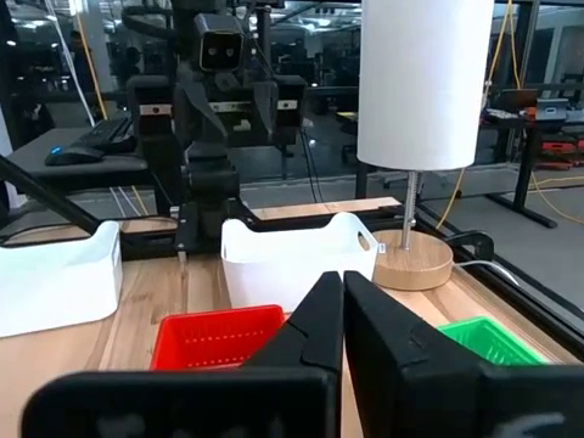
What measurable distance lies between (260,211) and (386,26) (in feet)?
1.50

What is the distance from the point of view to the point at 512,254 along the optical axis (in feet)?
8.32

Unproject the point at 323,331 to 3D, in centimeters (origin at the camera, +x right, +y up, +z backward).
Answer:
(0.6, -2.0, -7.0)

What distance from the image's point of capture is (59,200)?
58.2cm

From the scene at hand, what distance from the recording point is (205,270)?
0.61 m

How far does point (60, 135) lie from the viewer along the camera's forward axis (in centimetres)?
123.2

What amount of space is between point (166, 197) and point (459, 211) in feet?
9.45

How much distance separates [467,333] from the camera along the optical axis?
365 millimetres

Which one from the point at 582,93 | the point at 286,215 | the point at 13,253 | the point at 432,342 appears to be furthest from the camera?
the point at 582,93

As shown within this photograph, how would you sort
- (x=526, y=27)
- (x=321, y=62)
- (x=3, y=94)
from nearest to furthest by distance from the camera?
(x=3, y=94) < (x=321, y=62) < (x=526, y=27)

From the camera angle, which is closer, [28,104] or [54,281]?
[54,281]

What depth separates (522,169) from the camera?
3193 millimetres

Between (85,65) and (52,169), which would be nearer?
(52,169)

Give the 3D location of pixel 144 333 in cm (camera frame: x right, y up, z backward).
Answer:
(-17.3, -13.5, -46.8)

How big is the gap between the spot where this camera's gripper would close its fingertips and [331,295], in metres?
0.02

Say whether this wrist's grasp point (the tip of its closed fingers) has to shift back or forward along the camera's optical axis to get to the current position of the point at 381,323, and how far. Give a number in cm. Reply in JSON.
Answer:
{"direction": "back", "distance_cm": 3.5}

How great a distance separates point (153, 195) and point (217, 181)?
1.676 ft

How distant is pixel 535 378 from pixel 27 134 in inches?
156.13

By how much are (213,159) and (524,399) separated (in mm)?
614

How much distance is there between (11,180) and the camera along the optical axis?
562mm

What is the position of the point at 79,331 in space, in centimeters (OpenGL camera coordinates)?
(-25.2, -13.4, -47.6)

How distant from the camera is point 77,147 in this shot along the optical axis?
1012 mm

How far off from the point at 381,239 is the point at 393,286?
0.10m

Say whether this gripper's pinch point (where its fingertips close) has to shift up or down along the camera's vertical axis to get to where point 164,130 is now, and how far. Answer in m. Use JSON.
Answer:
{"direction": "up", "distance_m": 0.111}

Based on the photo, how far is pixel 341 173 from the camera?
3781 millimetres

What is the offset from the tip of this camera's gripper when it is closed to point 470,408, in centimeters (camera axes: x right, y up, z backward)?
(0.3, 0.0, 7.0)
